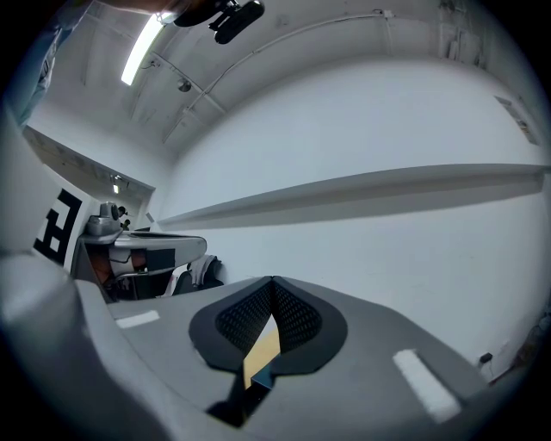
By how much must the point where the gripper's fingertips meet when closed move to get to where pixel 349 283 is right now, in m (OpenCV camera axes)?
(0.370, 0.269, 0.441)

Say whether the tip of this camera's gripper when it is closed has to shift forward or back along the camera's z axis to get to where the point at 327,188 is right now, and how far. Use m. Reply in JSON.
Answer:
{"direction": "forward", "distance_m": 0.549}

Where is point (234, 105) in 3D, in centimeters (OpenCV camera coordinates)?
(-62.7, -171.6, 156.6)

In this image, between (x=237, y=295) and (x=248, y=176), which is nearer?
(x=237, y=295)

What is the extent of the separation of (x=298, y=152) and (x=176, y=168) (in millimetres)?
2577

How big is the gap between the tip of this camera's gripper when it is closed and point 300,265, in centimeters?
64.5

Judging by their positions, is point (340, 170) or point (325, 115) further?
point (325, 115)

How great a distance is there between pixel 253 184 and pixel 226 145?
757 mm

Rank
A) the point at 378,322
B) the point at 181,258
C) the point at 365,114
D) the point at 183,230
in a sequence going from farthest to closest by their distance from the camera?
the point at 183,230 > the point at 365,114 > the point at 181,258 > the point at 378,322

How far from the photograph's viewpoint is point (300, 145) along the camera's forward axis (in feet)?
2.362

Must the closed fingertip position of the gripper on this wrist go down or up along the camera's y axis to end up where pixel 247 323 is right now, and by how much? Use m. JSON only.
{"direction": "down", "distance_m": 0.021}

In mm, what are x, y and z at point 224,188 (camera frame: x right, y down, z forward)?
(-412, -240, 987)

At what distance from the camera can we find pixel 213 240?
1.127 metres

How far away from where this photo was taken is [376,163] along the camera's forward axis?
18.82 inches

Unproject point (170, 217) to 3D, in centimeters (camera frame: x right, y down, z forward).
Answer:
(-146.1, -0.8, 152.7)

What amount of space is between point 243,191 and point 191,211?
0.742 m

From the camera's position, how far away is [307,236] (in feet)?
2.372

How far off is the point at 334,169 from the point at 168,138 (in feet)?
10.857

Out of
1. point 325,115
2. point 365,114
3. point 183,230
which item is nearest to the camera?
point 365,114

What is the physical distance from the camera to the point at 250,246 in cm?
89.7

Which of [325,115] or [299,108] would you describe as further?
[299,108]

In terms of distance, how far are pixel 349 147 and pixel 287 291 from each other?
0.730 meters

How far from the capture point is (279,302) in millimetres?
93

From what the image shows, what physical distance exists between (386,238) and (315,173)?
47.8cm

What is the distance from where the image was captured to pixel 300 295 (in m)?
0.077

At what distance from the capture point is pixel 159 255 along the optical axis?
9.2 cm

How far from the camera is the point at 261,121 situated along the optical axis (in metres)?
1.032
